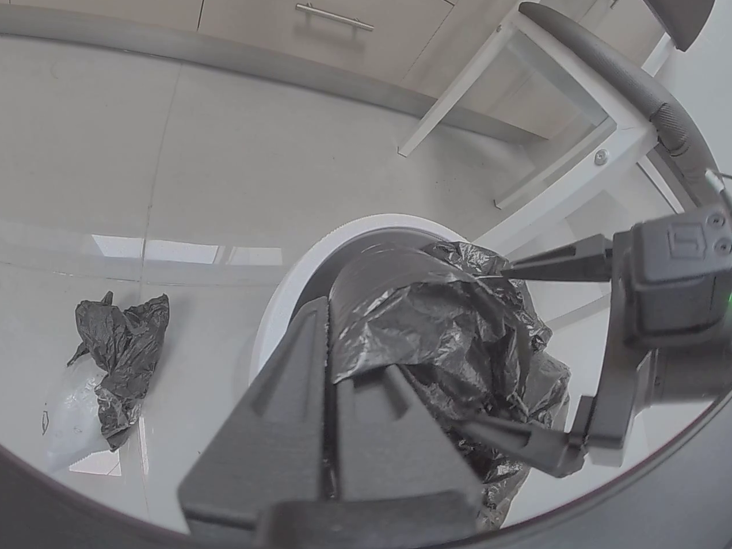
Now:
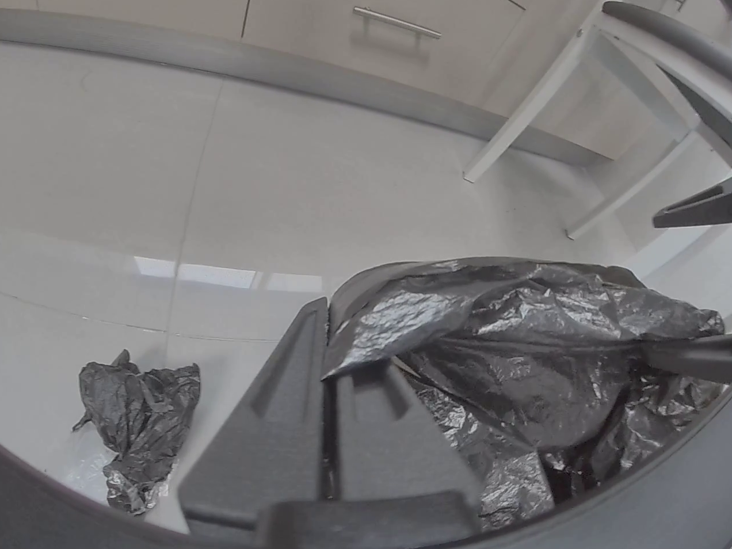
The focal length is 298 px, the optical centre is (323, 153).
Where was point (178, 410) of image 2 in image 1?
[152, 330]
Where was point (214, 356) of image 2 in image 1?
[180, 298]
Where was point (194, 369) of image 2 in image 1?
[164, 298]
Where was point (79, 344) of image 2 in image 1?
[67, 296]
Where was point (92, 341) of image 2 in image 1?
[78, 292]
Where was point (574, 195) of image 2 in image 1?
[506, 170]
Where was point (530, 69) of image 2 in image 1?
[460, 57]
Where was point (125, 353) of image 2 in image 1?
[109, 294]
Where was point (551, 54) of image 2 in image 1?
[479, 44]
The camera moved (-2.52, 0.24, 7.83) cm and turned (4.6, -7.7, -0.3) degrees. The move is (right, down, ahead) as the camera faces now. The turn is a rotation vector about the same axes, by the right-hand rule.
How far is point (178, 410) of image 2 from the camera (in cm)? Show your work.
Match in image 1: (152, 330)
Lens distortion: too large to triangulate
Estimated depth ≈ 15.2 cm
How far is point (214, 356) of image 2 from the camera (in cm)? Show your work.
Match in image 1: (180, 298)
Lens distortion: too large to triangulate
Estimated depth ≈ 25.4 cm
